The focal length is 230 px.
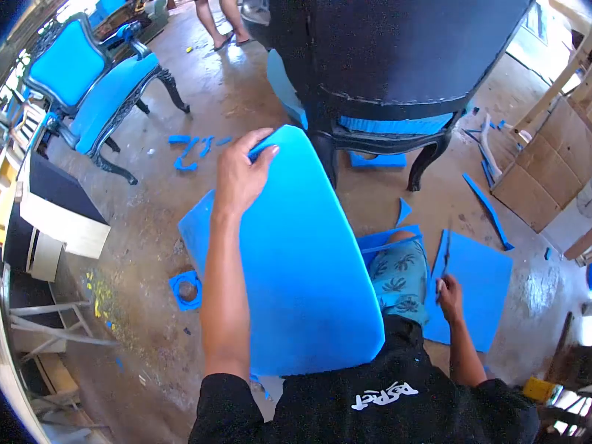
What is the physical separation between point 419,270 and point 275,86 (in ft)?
1.958

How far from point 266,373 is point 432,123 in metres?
0.881

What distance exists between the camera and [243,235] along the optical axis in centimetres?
45.5

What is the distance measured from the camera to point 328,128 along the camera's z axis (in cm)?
47.7

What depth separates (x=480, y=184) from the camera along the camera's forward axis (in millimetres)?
782

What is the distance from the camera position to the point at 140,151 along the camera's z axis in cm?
115.2

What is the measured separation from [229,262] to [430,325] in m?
0.733

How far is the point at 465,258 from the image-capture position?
0.673 metres

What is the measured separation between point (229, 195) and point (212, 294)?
14.5 centimetres

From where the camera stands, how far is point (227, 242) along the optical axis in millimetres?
303

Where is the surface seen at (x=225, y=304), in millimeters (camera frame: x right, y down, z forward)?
(-103, 119, 303)

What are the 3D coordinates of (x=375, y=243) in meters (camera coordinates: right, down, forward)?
(0.277, 0.076, 0.760)

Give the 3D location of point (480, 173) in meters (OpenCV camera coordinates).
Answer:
(0.873, -0.228, 0.795)

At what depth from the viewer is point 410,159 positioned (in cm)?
82.7

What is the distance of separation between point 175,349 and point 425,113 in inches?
47.40

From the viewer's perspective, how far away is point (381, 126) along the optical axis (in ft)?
1.388

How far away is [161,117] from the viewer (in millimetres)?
1162
